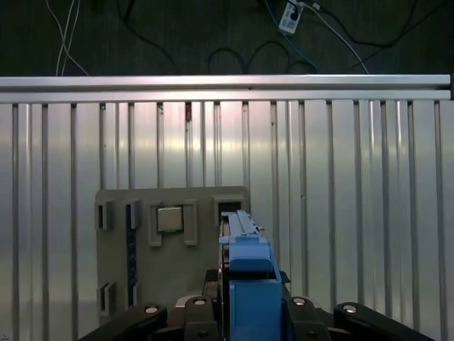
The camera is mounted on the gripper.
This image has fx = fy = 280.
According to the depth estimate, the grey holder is 37.9 centimeters from the camera.
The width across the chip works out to 3.2 centimeters.
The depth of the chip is 37.2 centimeters.
